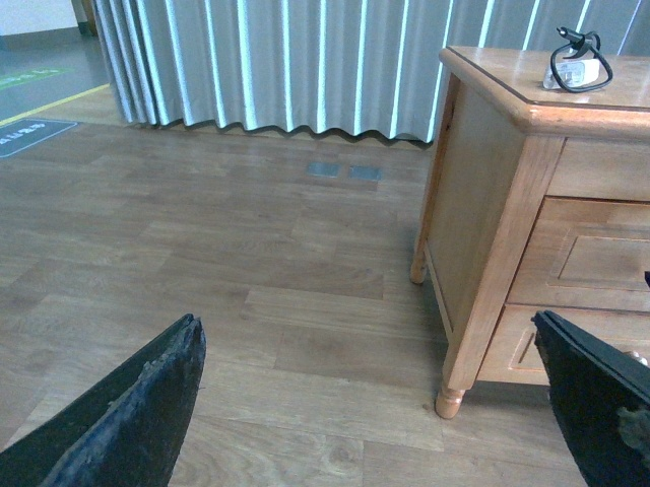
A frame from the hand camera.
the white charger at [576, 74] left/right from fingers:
Right by 0.245 m.
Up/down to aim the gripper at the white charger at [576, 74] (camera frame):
Up.
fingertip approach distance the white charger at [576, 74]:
0.360 m.
